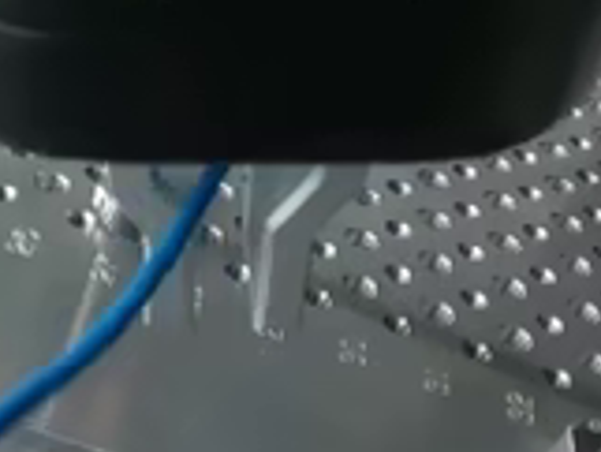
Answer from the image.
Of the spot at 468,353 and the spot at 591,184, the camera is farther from the spot at 591,184.
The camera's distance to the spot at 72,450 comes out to 212 mm.
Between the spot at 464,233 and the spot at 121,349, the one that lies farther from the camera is the spot at 464,233.
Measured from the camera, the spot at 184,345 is 246 mm away.
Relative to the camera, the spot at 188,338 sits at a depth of 247 mm.
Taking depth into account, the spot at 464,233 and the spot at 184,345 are 103 mm apart.
